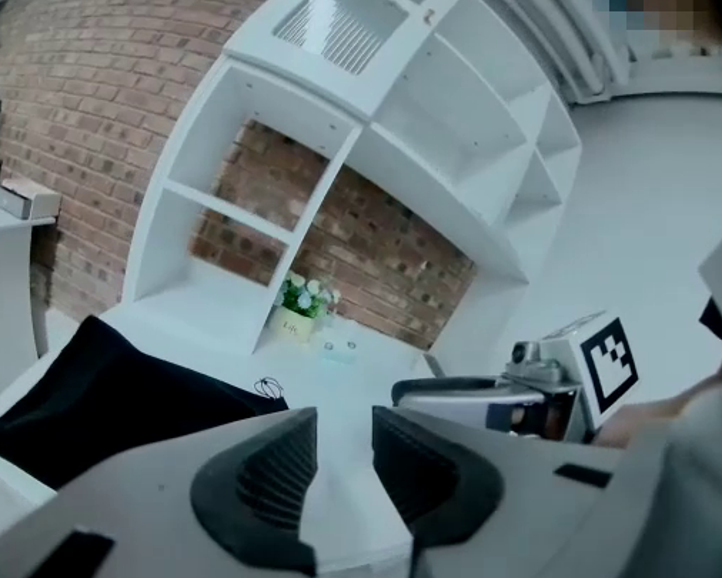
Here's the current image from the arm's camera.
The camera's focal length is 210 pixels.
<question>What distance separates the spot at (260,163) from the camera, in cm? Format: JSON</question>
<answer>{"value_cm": 55.9}</answer>
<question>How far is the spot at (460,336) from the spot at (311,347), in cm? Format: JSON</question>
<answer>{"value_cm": 57.8}</answer>
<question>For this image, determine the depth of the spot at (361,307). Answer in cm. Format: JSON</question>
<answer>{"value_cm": 81.1}</answer>
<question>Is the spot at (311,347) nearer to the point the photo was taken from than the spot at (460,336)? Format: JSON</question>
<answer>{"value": true}</answer>
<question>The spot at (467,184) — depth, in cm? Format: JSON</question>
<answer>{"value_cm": 64.7}</answer>
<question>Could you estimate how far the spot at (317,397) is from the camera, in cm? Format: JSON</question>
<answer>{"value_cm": 40.7}</answer>
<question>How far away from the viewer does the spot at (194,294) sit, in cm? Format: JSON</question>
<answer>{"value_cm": 46.6}</answer>
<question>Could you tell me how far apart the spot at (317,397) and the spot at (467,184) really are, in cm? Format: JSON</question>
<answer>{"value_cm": 76.1}</answer>
